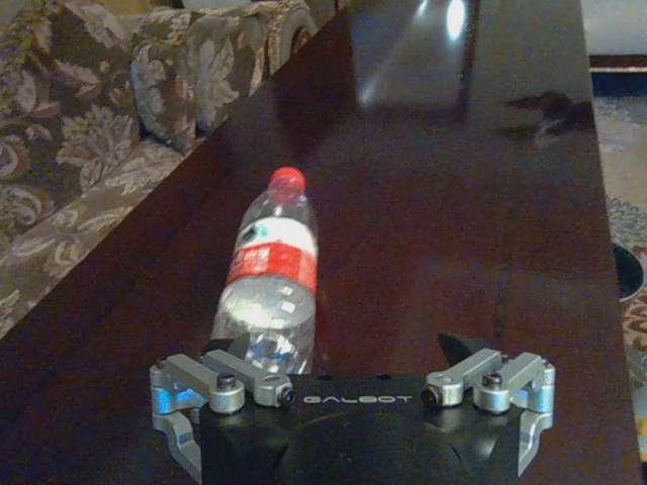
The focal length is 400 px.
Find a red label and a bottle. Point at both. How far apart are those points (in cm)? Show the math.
Red label: pixel (275, 258), depth ≈ 26.0 cm
Bottle: pixel (266, 303), depth ≈ 23.9 cm
Difference across the image ≈ 2.7 cm
Depth difference = 26.0 − 23.9 = 2.1 cm
Straight-line distance = √(difference across the image² + depth difference²) = √(2.7² + 2.1²) = 3.4 cm
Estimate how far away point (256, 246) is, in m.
0.269
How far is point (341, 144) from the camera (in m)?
0.477
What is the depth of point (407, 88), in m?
0.560
